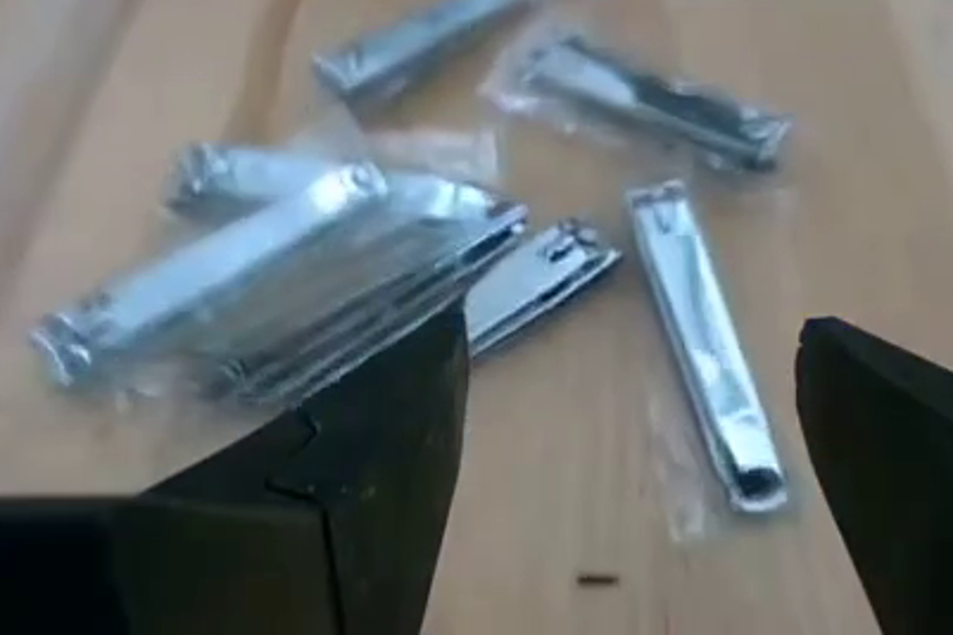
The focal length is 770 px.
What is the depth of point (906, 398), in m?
0.077
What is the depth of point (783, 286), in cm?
18.4
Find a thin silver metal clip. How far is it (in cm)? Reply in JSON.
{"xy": [562, 258], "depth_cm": 17.8}
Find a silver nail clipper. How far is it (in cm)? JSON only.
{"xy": [669, 231], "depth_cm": 18.2}
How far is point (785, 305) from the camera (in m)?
0.181
